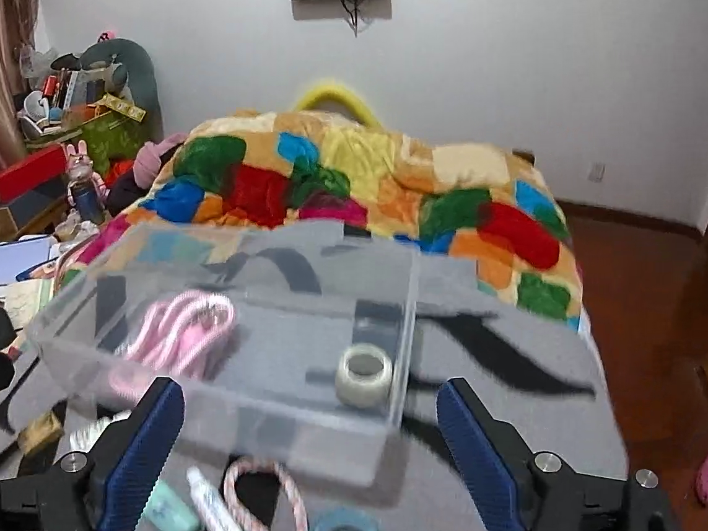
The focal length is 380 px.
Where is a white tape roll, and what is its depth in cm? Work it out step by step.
Location: (365, 370)
Endpoints: (357, 407), (370, 344)
Size in the image = √((370 − 357)² + (407 − 344)²) = 64 px
Physical size ≈ 4.4 cm
Distance = focal length × physical size ÷ size in the image = 380 × 4.4 ÷ 64 = 26.1 cm
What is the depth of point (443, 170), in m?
0.757
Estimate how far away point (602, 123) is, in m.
1.266
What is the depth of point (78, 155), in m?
1.049
